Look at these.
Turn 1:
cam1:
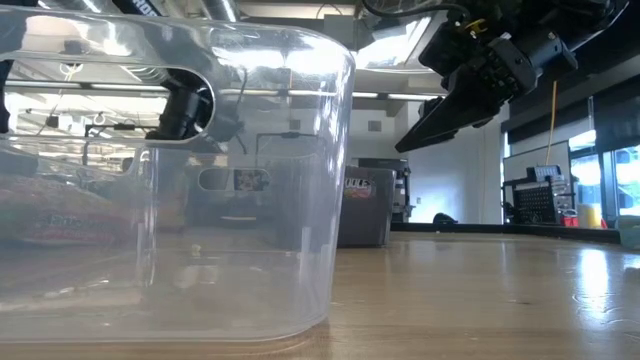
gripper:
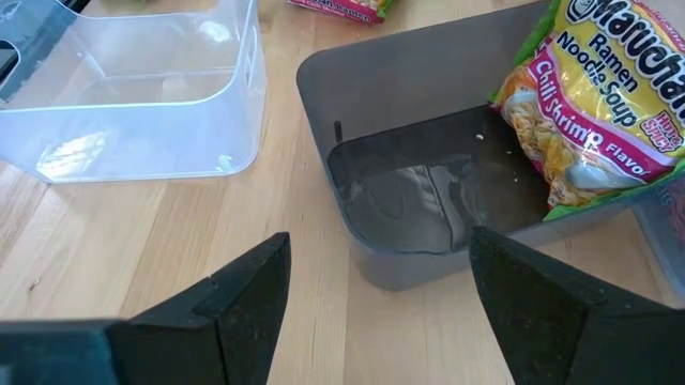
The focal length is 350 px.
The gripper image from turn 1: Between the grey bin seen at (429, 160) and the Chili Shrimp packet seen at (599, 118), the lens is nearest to the Chili Shrimp packet.
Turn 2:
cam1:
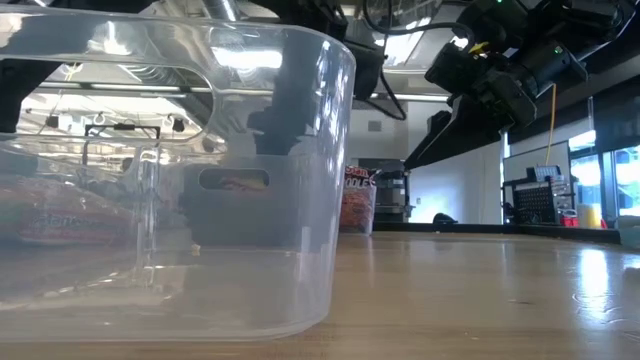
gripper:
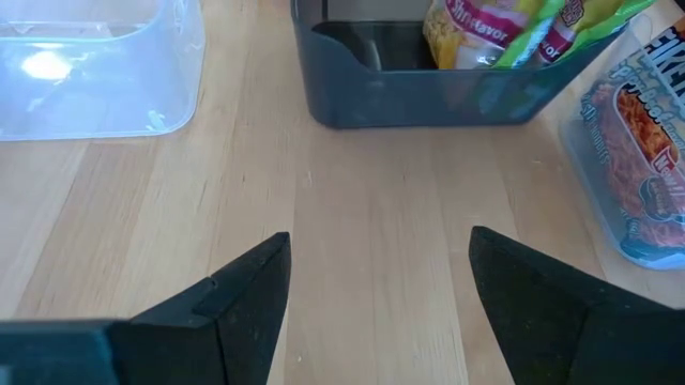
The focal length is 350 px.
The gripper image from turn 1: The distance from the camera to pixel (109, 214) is 25.1 centimetres.
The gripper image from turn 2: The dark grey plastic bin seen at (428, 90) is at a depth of 22.1 centimetres.
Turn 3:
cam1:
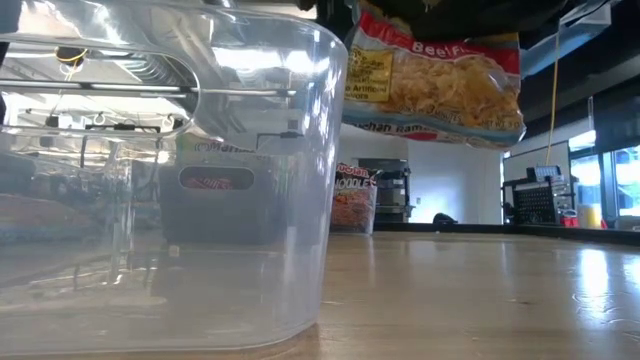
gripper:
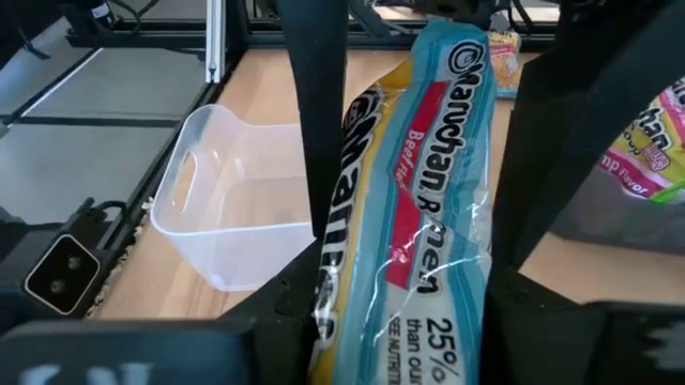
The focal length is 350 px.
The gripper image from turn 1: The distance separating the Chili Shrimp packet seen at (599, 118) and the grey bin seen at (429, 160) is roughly 10.8 centimetres.
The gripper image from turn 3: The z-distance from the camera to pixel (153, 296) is 25.9 centimetres.
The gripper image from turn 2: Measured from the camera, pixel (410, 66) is 27.9 centimetres away.
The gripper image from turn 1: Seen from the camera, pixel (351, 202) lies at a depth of 24.7 centimetres.
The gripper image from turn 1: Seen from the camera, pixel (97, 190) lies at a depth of 26.3 centimetres.
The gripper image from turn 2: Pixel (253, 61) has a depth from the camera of 27.8 centimetres.
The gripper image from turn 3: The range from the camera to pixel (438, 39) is 9.5 centimetres.
